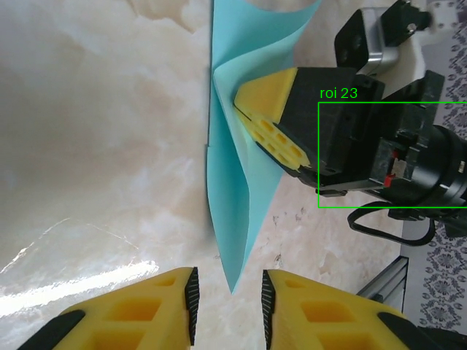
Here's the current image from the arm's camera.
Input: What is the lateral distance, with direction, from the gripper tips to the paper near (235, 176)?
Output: 0.1 inches right.
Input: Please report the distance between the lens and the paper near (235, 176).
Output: 7.8 inches.
